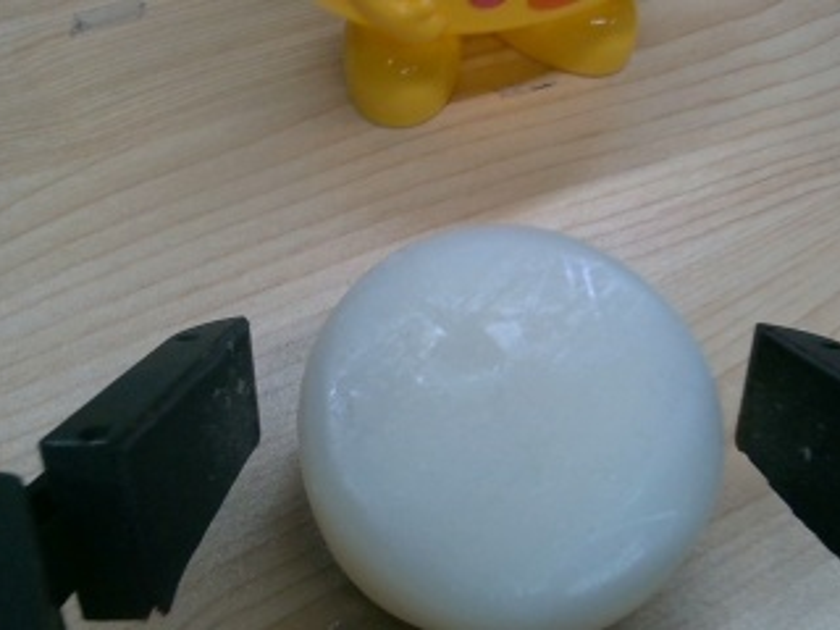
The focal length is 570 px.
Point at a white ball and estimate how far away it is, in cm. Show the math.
Pixel: (513, 426)
Edges: (297, 427), (720, 427)
Apparent size = 720 - 297 = 423 px
Real size ~ 6.3 cm
Depth = focal length * real size / apparent size = 570 * 6.3 / 423 = 8.5 cm
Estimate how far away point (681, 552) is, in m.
0.079
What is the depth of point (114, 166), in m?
0.144
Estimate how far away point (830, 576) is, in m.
0.108
